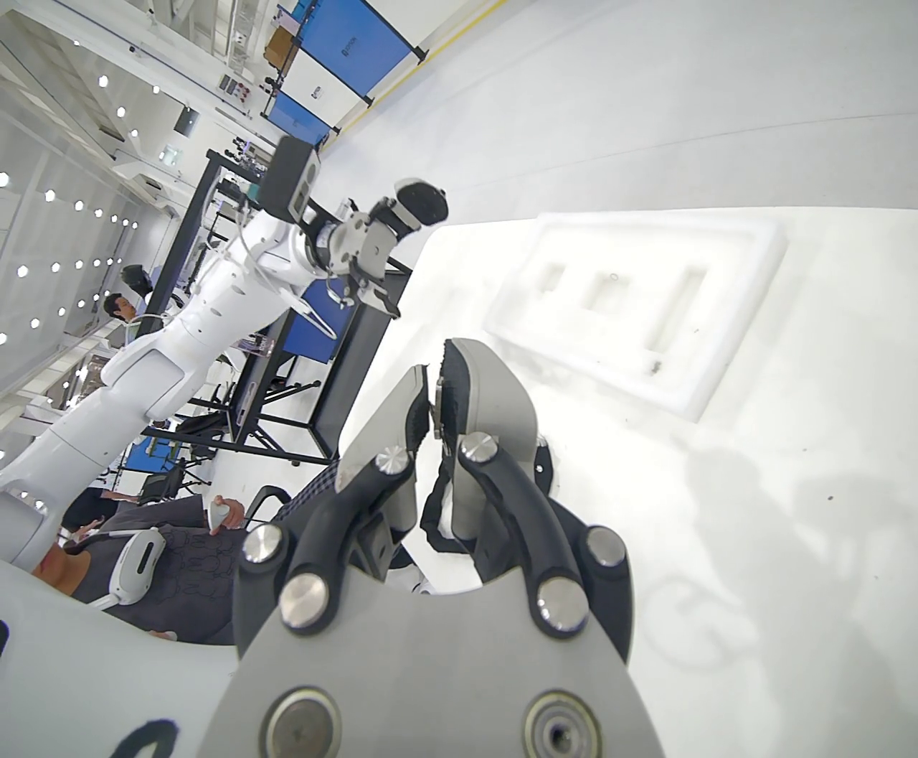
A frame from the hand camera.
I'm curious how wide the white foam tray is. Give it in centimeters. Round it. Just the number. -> 21
